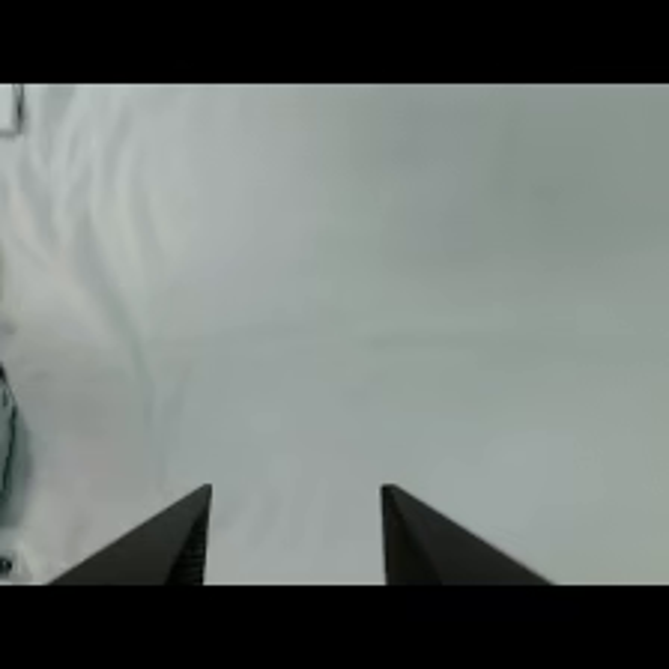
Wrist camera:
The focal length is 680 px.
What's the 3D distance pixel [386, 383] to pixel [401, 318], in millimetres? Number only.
31
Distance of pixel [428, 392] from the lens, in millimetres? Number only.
293
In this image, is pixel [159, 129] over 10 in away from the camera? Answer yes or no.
Yes
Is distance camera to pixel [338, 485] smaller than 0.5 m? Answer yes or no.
Yes
